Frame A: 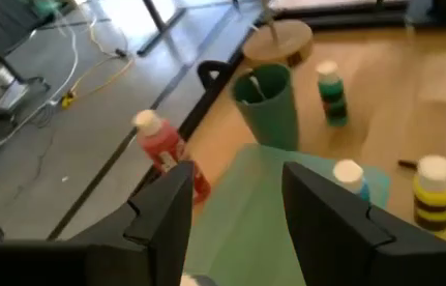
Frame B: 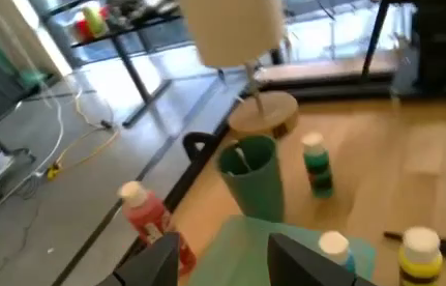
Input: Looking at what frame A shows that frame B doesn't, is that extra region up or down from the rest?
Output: Down.
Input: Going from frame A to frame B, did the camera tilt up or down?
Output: Up.
